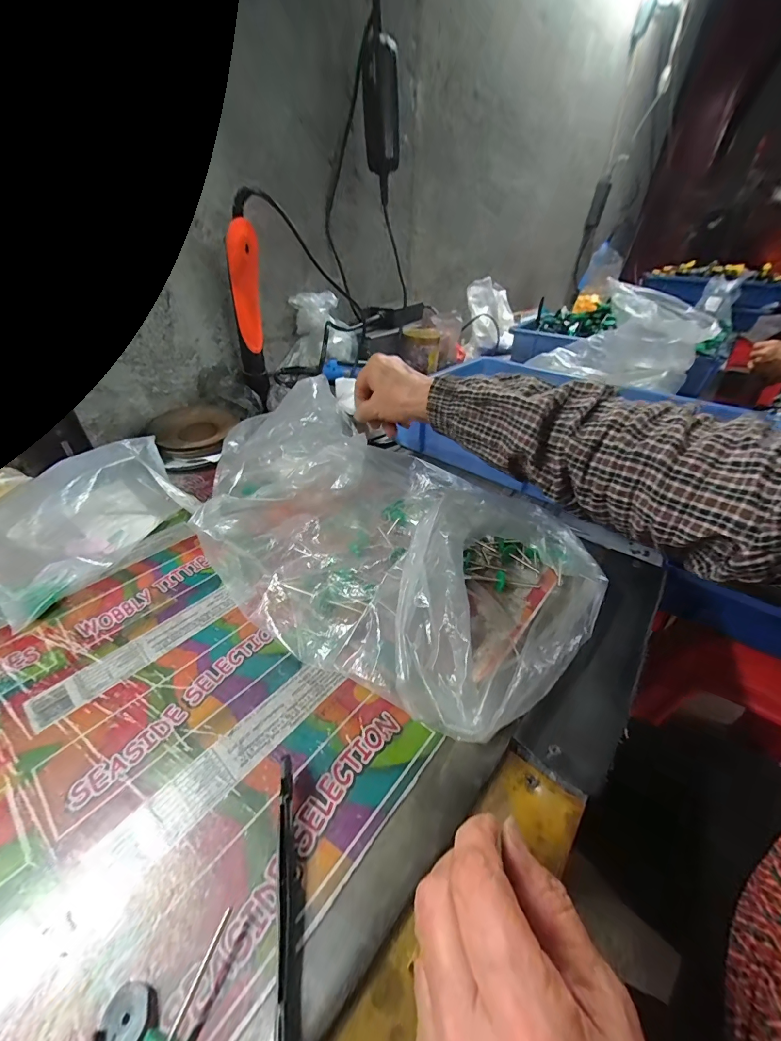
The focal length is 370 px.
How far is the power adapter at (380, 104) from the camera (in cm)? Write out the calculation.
Edges: (378, 32), (383, 177)
Real size ≈ 22.8 cm
Size in pixels = √((383 - 378)² + (177 - 32)²) = 145 px
Depth = focal length · real size / size in pixels = 370 · 22.8 / 145 = 58.2 cm
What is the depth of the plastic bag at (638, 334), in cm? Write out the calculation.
Edges: (525, 363), (719, 325)
Real size ≈ 35.7 cm
Size in pixels = √((719 - 525)² + (363 - 325)²) = 198 px
Depth = focal length · real size / size in pixels = 370 · 35.7 / 198 = 66.7 cm
